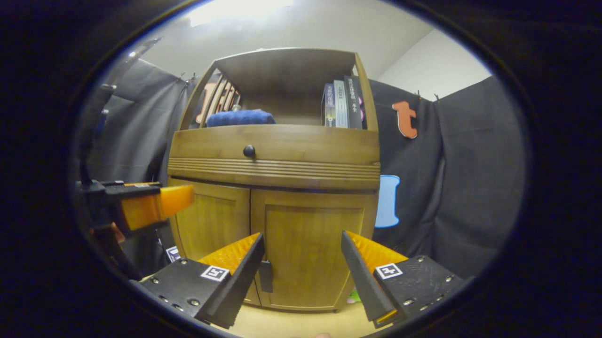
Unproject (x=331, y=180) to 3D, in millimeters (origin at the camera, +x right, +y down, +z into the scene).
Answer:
(55, 17, 272)

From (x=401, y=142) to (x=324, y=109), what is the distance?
0.52m

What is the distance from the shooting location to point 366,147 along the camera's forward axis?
278 mm

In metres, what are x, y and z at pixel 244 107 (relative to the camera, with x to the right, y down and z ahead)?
(-0.294, -0.387, 0.675)

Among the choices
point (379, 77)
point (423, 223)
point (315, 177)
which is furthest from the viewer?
point (379, 77)

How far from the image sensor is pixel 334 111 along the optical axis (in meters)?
0.43

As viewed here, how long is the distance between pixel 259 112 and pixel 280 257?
0.37m

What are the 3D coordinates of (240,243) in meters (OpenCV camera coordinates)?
(-0.056, 0.074, 0.117)

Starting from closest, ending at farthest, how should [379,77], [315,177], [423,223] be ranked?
1. [315,177]
2. [423,223]
3. [379,77]

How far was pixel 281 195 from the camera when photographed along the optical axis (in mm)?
280

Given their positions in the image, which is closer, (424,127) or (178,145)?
(178,145)

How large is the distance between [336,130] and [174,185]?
1.369 ft

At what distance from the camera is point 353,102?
1.328 feet

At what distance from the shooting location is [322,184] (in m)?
0.27

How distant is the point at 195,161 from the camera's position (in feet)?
0.91

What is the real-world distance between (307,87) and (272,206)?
646 millimetres

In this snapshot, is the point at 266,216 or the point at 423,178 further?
the point at 423,178

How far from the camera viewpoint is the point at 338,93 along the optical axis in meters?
0.43

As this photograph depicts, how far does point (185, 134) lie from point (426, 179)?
1088 millimetres

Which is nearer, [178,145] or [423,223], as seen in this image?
[178,145]

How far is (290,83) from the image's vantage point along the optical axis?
1.963ft

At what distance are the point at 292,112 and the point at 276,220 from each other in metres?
0.58

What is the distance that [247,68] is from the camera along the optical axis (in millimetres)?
471
